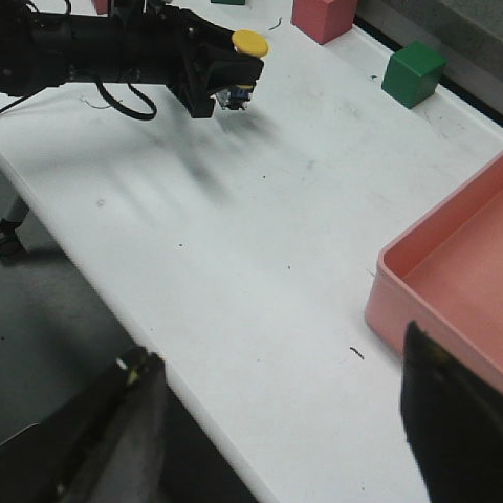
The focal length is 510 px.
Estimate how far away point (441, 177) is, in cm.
56.6
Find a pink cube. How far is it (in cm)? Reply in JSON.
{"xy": [323, 20], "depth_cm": 65.0}
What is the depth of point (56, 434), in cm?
7.8
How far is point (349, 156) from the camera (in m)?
0.576
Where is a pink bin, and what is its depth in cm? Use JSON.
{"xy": [500, 272], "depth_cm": 49.6}
